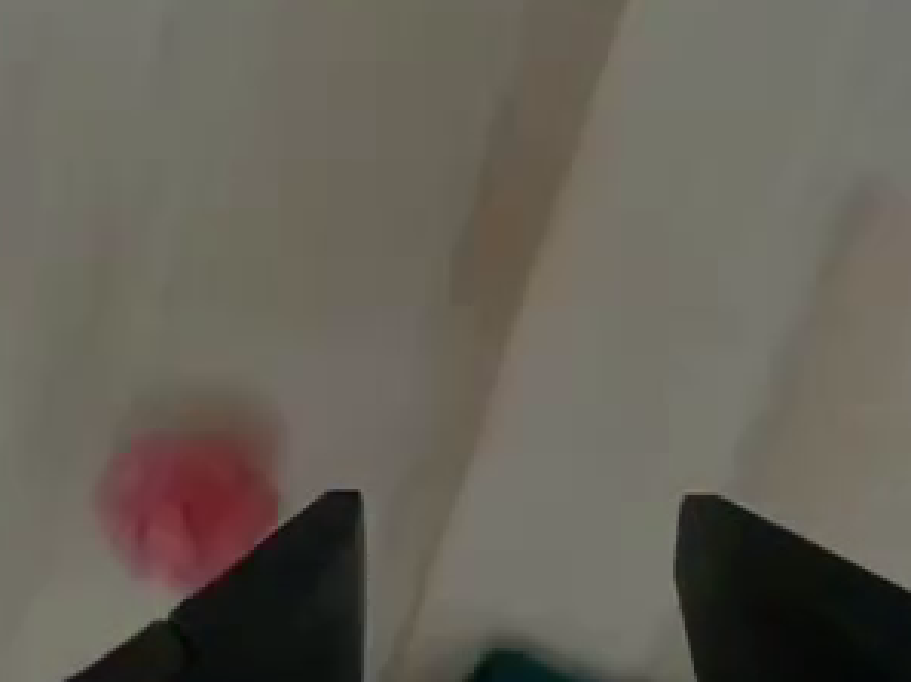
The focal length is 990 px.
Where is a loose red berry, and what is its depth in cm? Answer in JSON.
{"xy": [181, 503], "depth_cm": 16.6}
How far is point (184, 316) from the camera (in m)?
0.157
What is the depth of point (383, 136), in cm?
15.3
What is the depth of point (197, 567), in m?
0.171
